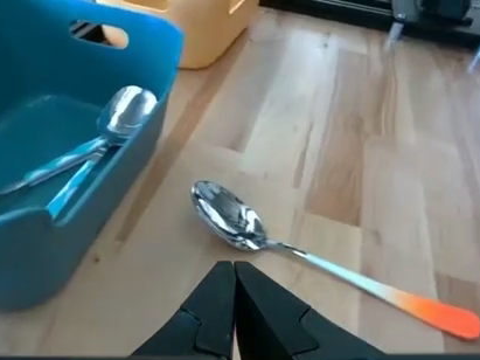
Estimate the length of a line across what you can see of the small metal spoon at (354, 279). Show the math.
Actual size ≈ 16.3 cm
Edges: (192, 198), (469, 338)
Size in the image = sqrt((469 - 192)^2 + (338 - 198)^2) = 310 px
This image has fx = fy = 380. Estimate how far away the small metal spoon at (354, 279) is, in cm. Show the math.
Distance = focal length * actual size / size in the image = 380 * 16.3 / 310 = 20.0 cm
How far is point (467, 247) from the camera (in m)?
0.241
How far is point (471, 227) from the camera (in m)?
0.254
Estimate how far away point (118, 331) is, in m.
0.182
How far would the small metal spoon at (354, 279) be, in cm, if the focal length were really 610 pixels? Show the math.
Distance = focal length * actual size / size in the image = 610 * 16.3 / 310 = 32.1 cm
